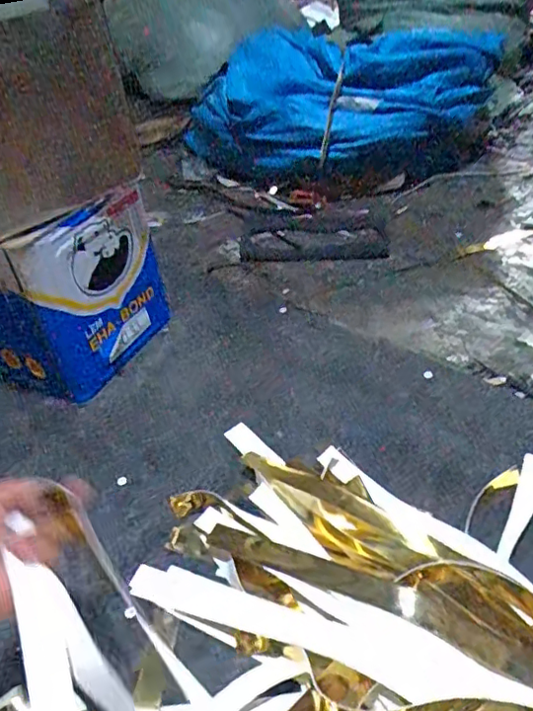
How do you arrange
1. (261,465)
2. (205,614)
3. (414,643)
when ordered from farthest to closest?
1. (261,465)
2. (205,614)
3. (414,643)

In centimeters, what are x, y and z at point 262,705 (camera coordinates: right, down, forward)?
(-0.4, 31.3, 50.8)

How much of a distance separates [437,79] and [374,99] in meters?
0.139

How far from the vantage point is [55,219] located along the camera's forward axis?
65.1 centimetres

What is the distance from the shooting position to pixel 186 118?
1361mm

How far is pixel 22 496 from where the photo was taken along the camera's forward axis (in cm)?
46.7

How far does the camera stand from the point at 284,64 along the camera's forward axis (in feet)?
4.051

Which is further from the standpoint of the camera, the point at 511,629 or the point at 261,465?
the point at 261,465

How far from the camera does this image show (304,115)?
4.195 feet

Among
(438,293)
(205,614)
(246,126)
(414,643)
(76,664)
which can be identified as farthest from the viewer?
(246,126)

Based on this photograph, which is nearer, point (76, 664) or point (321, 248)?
point (76, 664)

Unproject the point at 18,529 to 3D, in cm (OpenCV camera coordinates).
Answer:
(-20.0, 14.0, 45.7)

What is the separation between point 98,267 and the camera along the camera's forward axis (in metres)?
0.791

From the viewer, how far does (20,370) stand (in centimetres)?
84.6

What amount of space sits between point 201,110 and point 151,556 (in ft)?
3.294

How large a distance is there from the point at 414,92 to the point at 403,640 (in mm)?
979

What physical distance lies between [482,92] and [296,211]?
44.0 centimetres

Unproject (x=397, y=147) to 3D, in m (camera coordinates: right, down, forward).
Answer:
(0.266, -0.422, 1.155)

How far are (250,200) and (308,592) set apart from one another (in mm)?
1068

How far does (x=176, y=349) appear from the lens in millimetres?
926

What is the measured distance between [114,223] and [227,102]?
0.645m

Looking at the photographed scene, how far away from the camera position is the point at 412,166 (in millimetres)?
1205

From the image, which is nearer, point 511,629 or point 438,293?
point 511,629
